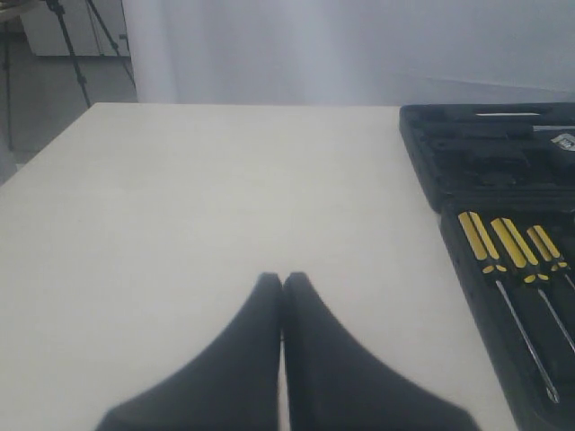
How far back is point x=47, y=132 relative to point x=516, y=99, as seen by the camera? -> 165.3 cm.
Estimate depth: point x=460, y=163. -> 47.7 cm.
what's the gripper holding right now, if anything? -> the gripper isn't holding anything.
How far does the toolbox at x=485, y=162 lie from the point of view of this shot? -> 47.7 cm.
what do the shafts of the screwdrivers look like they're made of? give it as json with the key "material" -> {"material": "metal"}
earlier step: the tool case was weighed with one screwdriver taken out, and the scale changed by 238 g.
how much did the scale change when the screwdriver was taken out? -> the scale changed by 238 g.
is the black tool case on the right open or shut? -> the black tool case is open.
